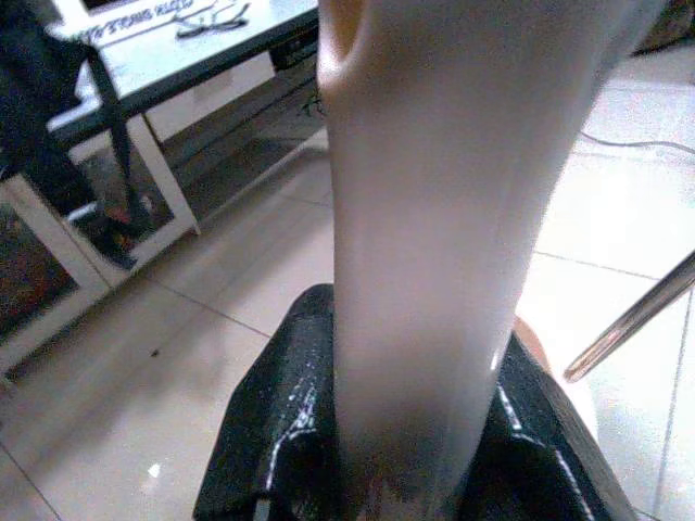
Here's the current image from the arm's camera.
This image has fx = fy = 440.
Does the spot at pixel column 637, row 490 lie farther from the camera than the spot at pixel column 415, row 445?
Answer: yep
I want to know how far the spot at pixel column 341, row 485 is from the camera. Don't use digits.
Answer: six centimetres
How far is the spot at pixel column 446, row 469 from me, looking through this camera? Don't use digits.
Answer: six centimetres
Looking at this photo, is the spot at pixel column 243, row 43 or the spot at pixel column 575, row 266 farther from where the picture was taken?
Answer: the spot at pixel column 575, row 266
How far would I have to move to get from the spot at pixel column 415, row 445 to the spot at pixel column 575, row 266 in a straight line? Don't use digits.
Answer: one hundred eight centimetres
